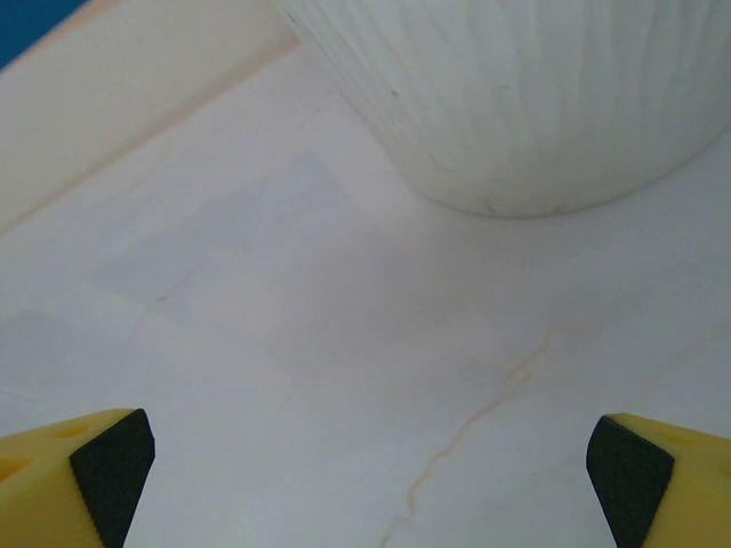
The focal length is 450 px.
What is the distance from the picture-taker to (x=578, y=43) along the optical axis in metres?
0.15

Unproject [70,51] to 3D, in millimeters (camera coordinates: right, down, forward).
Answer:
(-276, -210, 419)

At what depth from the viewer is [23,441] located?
75 millimetres

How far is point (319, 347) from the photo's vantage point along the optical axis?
271 millimetres

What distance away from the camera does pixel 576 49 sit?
0.15m

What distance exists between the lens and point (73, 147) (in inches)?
19.61

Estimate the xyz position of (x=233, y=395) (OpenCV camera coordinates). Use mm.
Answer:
(-83, 77, 285)

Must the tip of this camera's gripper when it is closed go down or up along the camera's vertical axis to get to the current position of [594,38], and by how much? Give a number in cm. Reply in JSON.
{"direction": "up", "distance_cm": 11.1}

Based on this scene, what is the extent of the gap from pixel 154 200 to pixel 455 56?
0.36 meters

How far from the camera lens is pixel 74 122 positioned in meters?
0.47

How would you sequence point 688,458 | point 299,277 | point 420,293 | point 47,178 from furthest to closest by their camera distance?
point 47,178
point 299,277
point 420,293
point 688,458

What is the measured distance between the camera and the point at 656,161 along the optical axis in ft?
0.69

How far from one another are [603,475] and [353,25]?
15.5cm

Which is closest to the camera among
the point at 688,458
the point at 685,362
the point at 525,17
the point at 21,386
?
the point at 688,458

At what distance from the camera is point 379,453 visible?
225 mm

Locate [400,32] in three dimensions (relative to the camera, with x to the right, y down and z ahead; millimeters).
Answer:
(13, -83, 153)

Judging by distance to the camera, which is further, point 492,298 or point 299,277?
point 299,277

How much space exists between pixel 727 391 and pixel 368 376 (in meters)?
0.16

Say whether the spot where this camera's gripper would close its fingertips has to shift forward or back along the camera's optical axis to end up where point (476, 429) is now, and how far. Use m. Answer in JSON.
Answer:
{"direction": "forward", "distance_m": 0.115}

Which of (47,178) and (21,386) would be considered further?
(47,178)

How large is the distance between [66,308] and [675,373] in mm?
475

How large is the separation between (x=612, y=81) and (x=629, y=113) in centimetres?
2.3

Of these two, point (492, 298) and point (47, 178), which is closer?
point (492, 298)

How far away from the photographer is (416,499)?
208mm

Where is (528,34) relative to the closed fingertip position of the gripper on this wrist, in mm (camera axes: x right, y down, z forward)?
(52, -111, 50)

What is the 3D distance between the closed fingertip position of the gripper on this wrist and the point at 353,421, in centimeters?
15.3

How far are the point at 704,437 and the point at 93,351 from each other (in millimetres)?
414
